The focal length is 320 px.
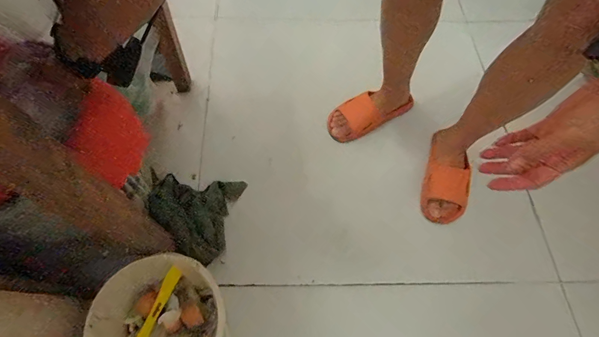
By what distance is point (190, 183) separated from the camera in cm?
76.2

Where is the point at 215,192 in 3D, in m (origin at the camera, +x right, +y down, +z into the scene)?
(-0.191, 0.055, 0.718)

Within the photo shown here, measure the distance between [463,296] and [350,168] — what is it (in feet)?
1.317

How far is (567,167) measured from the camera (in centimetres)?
36.5

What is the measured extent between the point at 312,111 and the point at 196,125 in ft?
1.070

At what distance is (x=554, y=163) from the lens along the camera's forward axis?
1.225ft

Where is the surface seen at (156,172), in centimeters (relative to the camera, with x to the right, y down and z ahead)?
(-33.3, 0.8, 72.6)

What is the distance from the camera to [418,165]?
932mm

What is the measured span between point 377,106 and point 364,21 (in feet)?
0.967

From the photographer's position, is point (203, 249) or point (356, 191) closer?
point (203, 249)

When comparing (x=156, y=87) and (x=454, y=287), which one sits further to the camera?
(x=156, y=87)

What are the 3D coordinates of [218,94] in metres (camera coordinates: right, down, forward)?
(-0.229, -0.209, 0.896)

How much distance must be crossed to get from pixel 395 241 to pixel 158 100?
70.1 centimetres

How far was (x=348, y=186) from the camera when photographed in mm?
889

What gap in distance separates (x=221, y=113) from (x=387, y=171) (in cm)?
49.3

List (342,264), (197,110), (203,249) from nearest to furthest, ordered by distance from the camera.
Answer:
1. (203,249)
2. (342,264)
3. (197,110)

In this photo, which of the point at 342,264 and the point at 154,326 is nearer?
the point at 154,326

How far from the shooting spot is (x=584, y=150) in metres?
0.353

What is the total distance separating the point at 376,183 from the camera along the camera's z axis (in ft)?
2.962

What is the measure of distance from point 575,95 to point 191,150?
28.37 inches

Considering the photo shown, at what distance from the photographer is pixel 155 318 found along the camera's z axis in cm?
53.8

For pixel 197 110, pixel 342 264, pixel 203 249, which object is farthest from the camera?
pixel 197 110

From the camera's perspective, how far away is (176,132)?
813mm
